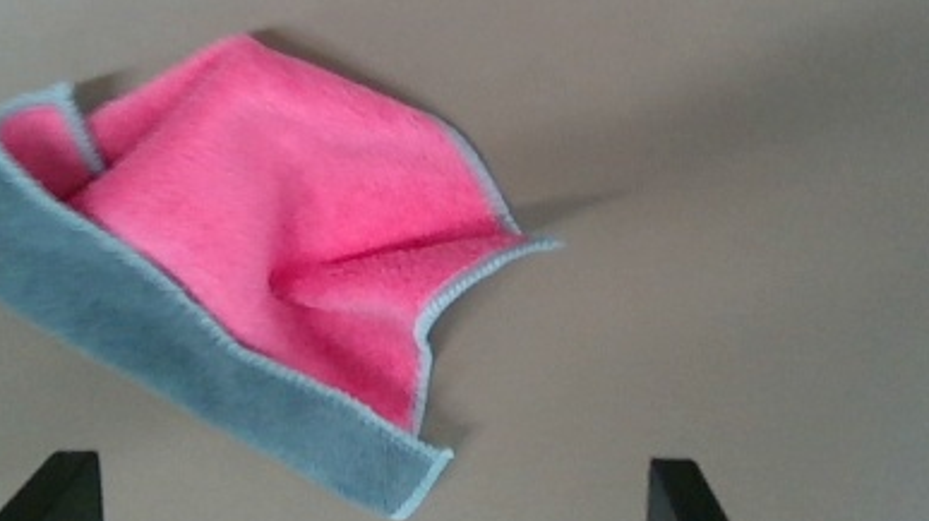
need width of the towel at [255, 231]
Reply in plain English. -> It's about 158 mm across.
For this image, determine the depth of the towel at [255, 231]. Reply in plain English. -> Around 328 mm.
